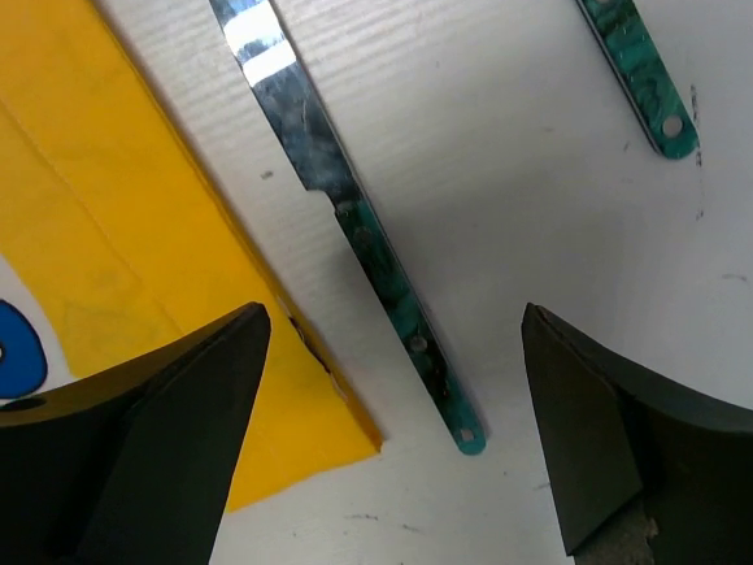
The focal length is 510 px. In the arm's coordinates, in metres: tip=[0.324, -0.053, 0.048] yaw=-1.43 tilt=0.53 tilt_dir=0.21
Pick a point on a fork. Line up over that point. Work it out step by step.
Fork: at (623, 46)
Spot straight below the gripper: (401, 274)
Offset right in the image ≈ 0.066 m
Offset up in the image ≈ 0.075 m
Image right, in the arm's axes = (cos(yaw), sin(yaw)) = (cos(-1.43), sin(-1.43)) = (0.140, -0.990)
Image up, in the arm's axes = (-sin(yaw), cos(yaw)) = (0.990, 0.140)
Move = offset right * image right + offset up * image up = 0.066 * (0.140, -0.990) + 0.075 * (0.990, 0.140) = (0.083, -0.055) m
Goal = tip + move = (0.324, -0.053) + (0.083, -0.055) = (0.407, -0.108) m
Distance to move = sqrt(0.083^2 + (-0.055)^2) = 0.100 m
Lined up to begin with (within 0.02 m)? 0.100 >= 0.02, so no
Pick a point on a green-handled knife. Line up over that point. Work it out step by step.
Green-handled knife: at (351, 208)
Spot straight below the gripper: (401, 274)
Offset right in the image ≈ -0.017 m
Offset up in the image ≈ 0.024 m
Image right, in the arm's axes = (cos(yaw), sin(yaw)) = (cos(-1.43), sin(-1.43)) = (0.140, -0.990)
Image up, in the arm's axes = (-sin(yaw), cos(yaw)) = (0.990, 0.140)
Move = offset right * image right + offset up * image up = -0.017 * (0.140, -0.990) + 0.024 * (0.990, 0.140) = (0.021, 0.020) m
Goal = tip + move = (0.324, -0.053) + (0.021, 0.020) = (0.345, -0.033) m
Distance to move = sqrt(0.021^2 + 0.020^2) = 0.029 m
Lined up to begin with (within 0.02 m)? 0.029 >= 0.02, so no
